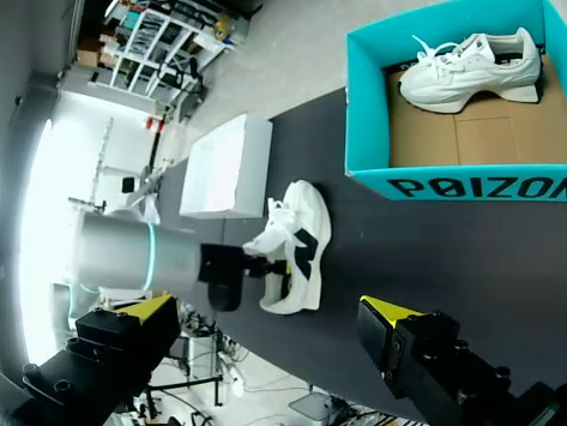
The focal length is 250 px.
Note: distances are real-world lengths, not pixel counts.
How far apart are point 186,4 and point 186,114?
5.834ft

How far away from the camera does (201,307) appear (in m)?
0.883

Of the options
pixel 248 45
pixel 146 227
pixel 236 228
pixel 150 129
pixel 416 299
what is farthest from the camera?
pixel 150 129

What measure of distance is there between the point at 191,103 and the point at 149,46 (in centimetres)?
117.7

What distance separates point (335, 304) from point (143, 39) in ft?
12.965

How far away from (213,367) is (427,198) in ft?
7.440

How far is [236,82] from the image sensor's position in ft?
8.823

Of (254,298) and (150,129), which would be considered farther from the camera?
(150,129)

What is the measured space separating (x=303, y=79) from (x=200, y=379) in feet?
8.915

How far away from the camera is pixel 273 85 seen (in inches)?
83.89

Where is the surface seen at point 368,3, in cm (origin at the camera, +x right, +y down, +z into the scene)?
(70.8, -165.9, 142.0)

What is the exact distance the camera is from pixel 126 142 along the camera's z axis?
4154 mm

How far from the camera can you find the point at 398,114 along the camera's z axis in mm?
441

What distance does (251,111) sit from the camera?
2.337 metres

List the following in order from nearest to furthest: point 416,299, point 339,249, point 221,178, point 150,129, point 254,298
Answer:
point 416,299, point 339,249, point 254,298, point 221,178, point 150,129

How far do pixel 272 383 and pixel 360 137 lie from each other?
179.9 centimetres

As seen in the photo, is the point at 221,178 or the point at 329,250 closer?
the point at 329,250

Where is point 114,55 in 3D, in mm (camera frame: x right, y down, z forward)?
(-2832, -2689, 2985)

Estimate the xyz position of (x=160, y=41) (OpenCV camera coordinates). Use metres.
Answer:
(-2.029, -2.892, 3.176)

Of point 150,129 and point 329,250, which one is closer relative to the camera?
point 329,250

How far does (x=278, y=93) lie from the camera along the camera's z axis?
2.066 metres

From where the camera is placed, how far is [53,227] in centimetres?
307.3

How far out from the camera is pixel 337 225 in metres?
0.524
